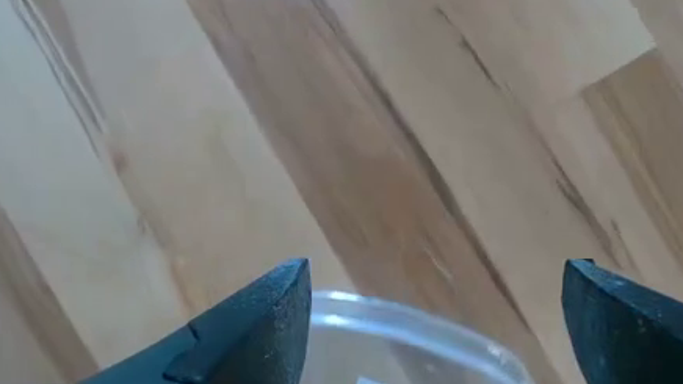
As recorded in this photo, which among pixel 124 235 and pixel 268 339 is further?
pixel 124 235

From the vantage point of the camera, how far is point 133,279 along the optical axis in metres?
0.179

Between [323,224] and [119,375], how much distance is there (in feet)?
0.371

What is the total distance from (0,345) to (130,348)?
0.043m

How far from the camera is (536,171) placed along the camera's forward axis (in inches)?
6.64

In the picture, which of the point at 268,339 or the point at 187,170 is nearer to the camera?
the point at 268,339

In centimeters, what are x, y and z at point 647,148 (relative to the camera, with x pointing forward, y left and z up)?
(16.6, -10.6, 1.5)

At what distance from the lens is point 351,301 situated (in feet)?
0.569

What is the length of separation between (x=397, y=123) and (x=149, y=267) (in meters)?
0.096

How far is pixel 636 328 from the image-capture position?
0.074 m

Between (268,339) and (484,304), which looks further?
(484,304)

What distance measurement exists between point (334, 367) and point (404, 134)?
3.23 inches

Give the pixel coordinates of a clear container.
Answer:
(425, 334)

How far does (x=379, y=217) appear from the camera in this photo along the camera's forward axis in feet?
0.567

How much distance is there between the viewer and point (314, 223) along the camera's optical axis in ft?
0.572

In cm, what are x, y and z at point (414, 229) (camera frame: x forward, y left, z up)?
(17.2, -2.5, -1.3)

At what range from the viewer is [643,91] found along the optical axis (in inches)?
6.52

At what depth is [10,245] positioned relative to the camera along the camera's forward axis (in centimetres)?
18.2
